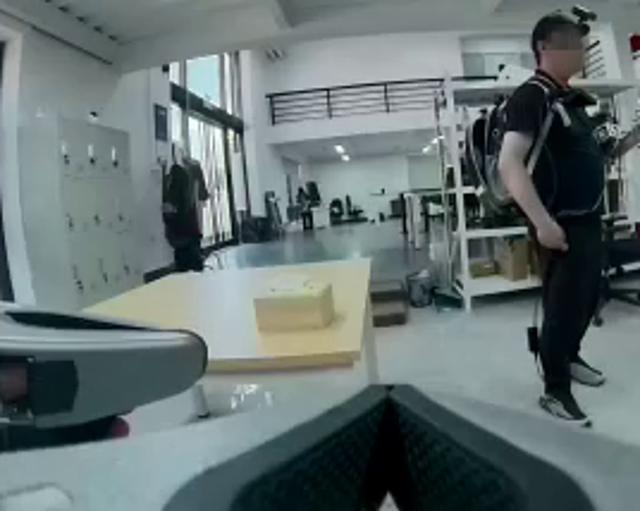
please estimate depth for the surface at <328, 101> Roughly 15.1 feet
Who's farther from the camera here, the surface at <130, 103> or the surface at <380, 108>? The surface at <380, 108>
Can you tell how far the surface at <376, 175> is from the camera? Roughly 16.5 feet
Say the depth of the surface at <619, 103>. Roughly 8.0 feet
